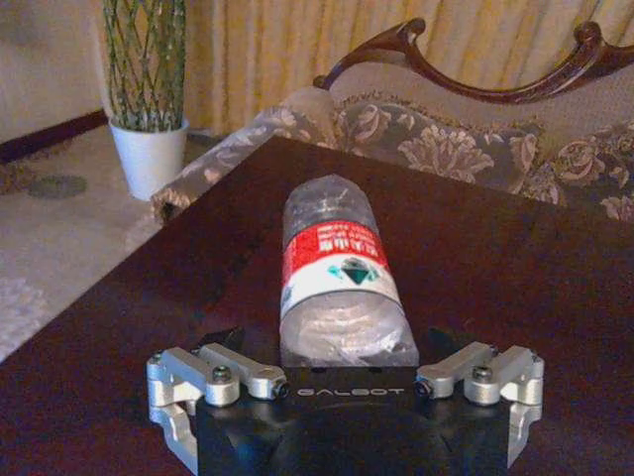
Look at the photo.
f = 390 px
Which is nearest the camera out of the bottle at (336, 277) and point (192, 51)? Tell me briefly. The bottle at (336, 277) is in front.
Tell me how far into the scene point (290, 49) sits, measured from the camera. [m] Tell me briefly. I'd estimate 2.04 metres.
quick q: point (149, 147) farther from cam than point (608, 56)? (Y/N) Y
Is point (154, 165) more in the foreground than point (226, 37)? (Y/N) Y
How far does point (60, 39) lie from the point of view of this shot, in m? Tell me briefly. I'd say 2.04 metres.
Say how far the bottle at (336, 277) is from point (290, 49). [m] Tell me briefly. ~2.12 metres
